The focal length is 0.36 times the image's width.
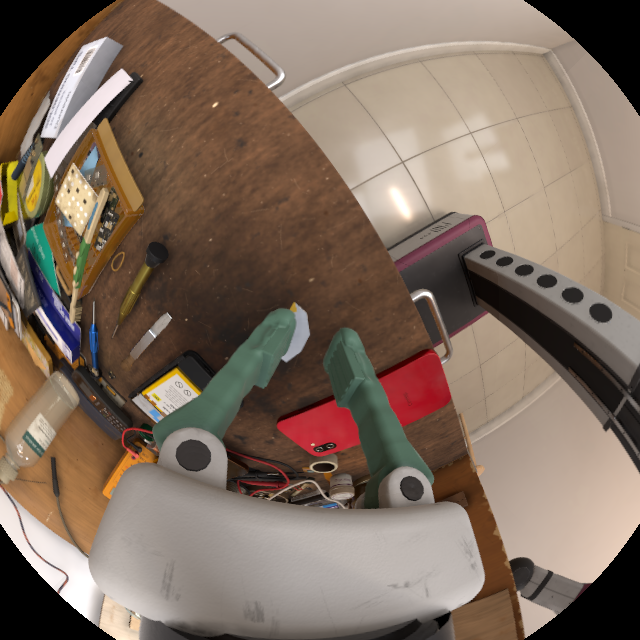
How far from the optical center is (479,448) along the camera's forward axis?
1359 mm

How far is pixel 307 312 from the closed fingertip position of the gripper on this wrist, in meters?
0.023

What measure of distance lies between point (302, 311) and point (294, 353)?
3.4cm

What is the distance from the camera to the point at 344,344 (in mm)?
122

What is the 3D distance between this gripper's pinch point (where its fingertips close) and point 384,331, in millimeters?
56

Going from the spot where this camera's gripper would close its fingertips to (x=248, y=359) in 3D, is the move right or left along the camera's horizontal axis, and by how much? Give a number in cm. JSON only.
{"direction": "left", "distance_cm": 2.3}

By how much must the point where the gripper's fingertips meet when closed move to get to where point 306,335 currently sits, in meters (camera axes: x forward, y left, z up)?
(0.023, 0.004, 0.001)

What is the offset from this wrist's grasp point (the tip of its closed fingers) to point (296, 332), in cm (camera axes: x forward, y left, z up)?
(2.2, 1.1, 0.3)

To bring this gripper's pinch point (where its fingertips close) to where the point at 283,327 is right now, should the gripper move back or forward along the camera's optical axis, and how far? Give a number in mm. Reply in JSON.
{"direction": "back", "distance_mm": 20}

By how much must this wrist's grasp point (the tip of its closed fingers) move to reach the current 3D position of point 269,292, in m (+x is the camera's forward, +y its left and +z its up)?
(0.009, 0.027, 0.030)

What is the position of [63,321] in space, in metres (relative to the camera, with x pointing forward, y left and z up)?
(0.141, 0.292, -0.002)

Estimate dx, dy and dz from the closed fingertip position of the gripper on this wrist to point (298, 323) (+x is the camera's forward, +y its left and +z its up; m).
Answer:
(0.019, 0.009, 0.010)

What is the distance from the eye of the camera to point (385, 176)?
0.730m

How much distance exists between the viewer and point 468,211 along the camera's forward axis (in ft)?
2.525

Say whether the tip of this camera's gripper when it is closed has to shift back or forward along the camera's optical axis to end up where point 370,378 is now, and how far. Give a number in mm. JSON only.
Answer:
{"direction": "back", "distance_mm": 30}

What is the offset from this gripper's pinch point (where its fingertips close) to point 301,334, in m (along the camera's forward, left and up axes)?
(0.023, 0.007, 0.002)

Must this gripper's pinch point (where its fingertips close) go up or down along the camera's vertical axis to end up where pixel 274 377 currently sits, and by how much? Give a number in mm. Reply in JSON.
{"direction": "down", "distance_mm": 34}

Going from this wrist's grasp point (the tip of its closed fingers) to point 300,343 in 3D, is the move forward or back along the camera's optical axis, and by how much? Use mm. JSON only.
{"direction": "forward", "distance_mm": 26}
